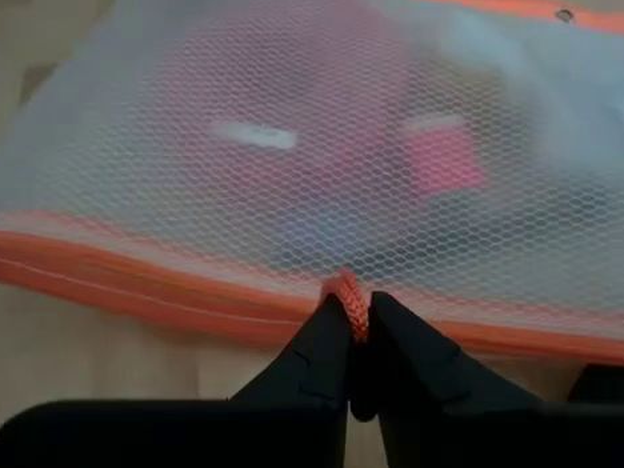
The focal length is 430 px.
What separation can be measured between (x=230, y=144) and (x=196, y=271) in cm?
6.6

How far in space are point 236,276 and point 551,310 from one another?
0.125m

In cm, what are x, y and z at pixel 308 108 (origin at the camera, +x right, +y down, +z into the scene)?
(-0.2, -6.2, 21.6)

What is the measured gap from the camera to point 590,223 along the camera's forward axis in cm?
19.3

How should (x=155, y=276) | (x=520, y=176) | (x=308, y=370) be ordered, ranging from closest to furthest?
(x=308, y=370) < (x=155, y=276) < (x=520, y=176)

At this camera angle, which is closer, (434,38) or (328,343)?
(328,343)

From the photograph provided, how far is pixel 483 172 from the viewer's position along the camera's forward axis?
20.3 centimetres

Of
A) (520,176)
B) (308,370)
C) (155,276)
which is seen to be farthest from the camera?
(520,176)

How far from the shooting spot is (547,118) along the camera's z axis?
0.220 m

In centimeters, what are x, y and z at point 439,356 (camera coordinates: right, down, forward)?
(2.1, 2.0, 7.0)

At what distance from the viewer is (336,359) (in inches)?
2.75

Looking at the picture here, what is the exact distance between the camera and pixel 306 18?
0.246 meters

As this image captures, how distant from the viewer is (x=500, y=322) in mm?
166

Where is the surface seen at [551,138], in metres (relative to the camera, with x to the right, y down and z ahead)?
(0.119, -0.048, 0.213)

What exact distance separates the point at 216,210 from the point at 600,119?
0.669 feet

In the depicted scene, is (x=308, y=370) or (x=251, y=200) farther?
(x=251, y=200)

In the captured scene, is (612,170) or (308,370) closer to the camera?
(308,370)

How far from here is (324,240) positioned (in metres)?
0.185

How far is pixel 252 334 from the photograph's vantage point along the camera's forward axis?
176mm

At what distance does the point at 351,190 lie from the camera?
0.196 meters

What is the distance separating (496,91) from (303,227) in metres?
0.131

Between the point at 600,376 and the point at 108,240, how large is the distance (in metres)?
0.199
